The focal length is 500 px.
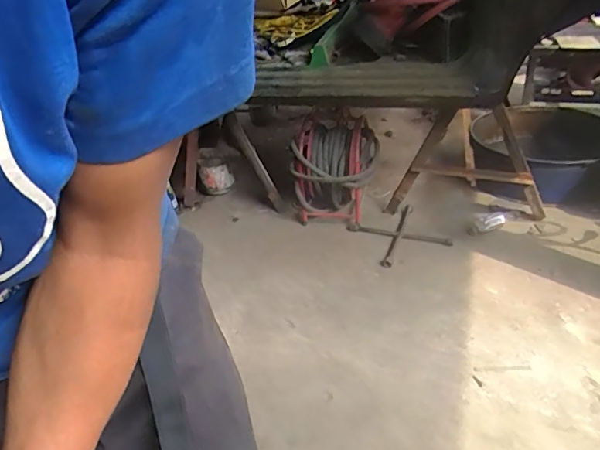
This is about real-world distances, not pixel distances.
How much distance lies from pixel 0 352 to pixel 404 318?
1157 millimetres

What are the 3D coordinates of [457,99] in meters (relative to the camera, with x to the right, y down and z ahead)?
(0.428, -0.342, 1.356)

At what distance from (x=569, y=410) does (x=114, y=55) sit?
1290mm

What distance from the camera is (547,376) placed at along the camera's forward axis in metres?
1.240

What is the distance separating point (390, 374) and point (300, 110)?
1.596m

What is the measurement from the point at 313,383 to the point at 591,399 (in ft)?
2.189

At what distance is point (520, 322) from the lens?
4.470ft

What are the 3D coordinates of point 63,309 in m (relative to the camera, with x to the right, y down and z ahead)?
(-0.155, 0.056, 0.327)

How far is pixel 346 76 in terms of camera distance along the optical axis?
1.492m

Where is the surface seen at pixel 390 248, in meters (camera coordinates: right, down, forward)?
(0.303, 0.079, 1.662)

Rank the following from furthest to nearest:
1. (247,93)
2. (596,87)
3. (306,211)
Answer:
(596,87)
(306,211)
(247,93)

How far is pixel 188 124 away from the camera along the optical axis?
11.30 inches

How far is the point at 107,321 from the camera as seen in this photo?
330mm

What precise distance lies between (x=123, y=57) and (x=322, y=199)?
5.228ft

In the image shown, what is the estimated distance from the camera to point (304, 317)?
1.468 metres

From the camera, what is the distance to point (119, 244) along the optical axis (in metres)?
0.326

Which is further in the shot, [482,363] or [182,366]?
[482,363]

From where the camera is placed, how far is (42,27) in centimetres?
19.2

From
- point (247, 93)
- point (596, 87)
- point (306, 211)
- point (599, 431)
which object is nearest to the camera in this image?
point (247, 93)

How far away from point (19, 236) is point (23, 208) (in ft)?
0.078

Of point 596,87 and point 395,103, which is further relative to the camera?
point 596,87

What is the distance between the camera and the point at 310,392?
1.250 m

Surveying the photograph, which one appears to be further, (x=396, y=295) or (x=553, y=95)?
(x=553, y=95)
